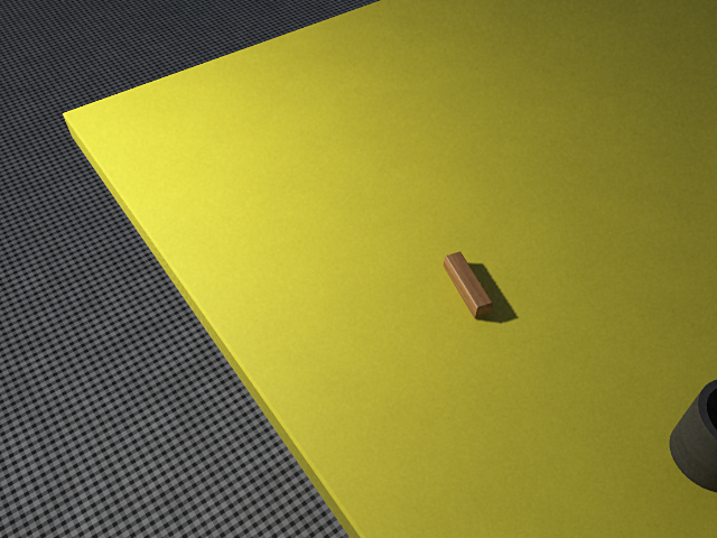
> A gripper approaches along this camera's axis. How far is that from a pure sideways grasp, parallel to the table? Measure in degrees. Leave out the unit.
49
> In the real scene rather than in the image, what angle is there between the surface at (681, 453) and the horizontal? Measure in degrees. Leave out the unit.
88
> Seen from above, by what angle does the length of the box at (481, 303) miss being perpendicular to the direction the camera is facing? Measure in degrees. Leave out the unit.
70
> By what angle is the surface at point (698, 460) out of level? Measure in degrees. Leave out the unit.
89
